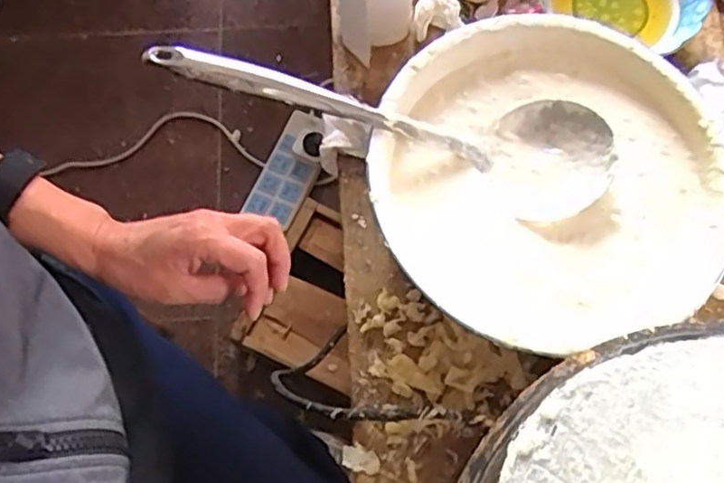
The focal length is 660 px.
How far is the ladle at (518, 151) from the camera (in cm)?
52.5
